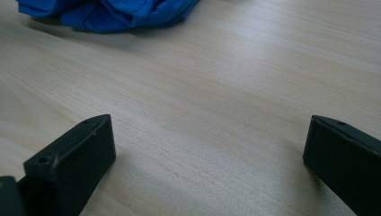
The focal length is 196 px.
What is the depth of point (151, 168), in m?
0.09
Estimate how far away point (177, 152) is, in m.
0.10
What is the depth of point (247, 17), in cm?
16.7
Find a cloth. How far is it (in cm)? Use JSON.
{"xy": [112, 11], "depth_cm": 14.1}
